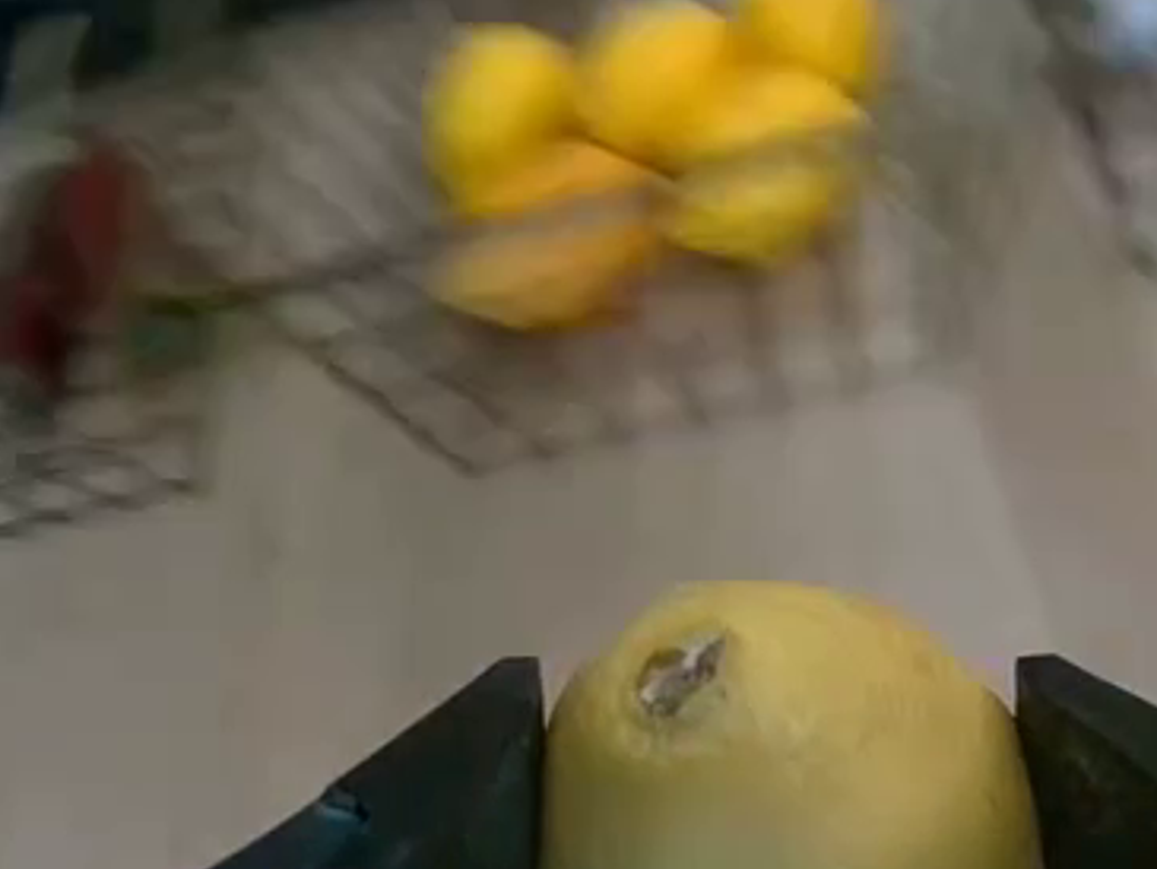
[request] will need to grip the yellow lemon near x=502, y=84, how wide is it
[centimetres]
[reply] 6cm
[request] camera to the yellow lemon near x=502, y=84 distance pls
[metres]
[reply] 0.36m
